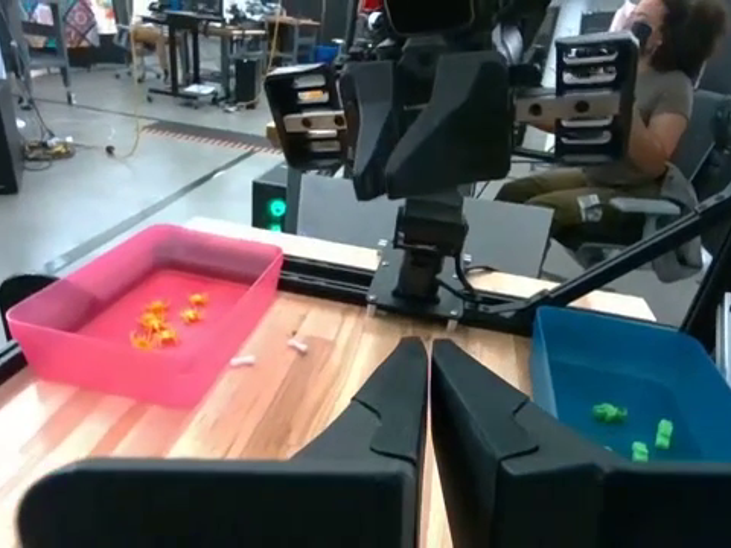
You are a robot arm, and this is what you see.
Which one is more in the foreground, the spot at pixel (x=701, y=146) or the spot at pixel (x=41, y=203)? the spot at pixel (x=701, y=146)
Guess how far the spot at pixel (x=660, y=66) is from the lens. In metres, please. 1.59 m
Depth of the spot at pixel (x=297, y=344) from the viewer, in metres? 0.58 m
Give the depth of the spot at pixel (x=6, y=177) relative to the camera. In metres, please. 3.00 m
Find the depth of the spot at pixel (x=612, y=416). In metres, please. 0.50 m
